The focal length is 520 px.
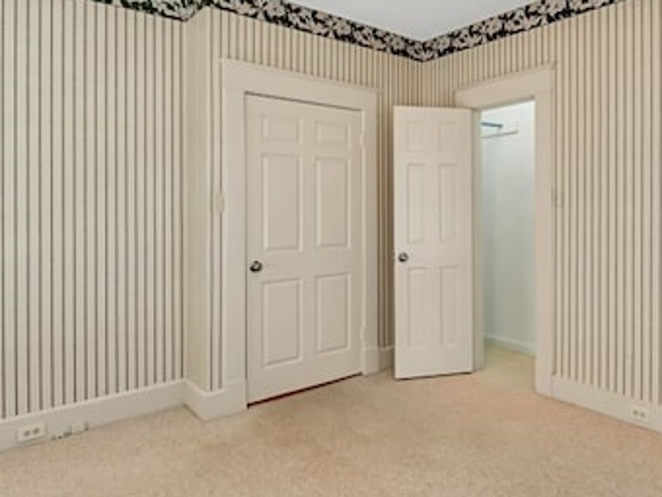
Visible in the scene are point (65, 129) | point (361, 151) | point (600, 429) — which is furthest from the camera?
point (361, 151)

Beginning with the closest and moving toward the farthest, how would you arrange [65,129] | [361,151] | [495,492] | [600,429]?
[495,492]
[600,429]
[65,129]
[361,151]

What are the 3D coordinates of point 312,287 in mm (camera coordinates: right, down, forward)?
(-96, 267, 3840)

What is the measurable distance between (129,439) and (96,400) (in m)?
0.39

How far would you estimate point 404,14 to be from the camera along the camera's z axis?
11.7ft

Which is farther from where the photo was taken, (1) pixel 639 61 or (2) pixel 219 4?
(2) pixel 219 4

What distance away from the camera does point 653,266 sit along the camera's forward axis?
2.65m

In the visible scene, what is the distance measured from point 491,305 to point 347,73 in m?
2.55

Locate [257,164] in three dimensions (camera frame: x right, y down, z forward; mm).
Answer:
(-447, -565, 3542)

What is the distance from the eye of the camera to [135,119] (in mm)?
3500

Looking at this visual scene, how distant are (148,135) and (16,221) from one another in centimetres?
85

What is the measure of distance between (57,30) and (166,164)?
0.93 metres

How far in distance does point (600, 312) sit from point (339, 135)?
220 centimetres

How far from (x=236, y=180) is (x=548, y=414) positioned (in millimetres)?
2441

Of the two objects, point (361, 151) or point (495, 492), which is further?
point (361, 151)

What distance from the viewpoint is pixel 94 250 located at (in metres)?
3.43

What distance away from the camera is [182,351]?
373 centimetres

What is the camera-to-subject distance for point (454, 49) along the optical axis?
3.91 meters

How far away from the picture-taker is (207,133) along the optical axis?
338 cm

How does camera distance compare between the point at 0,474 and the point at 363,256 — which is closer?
the point at 0,474

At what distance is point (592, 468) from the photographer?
2.39 meters

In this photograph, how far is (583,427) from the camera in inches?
111

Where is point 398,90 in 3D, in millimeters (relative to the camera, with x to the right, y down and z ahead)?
(566, -1295, 4120)
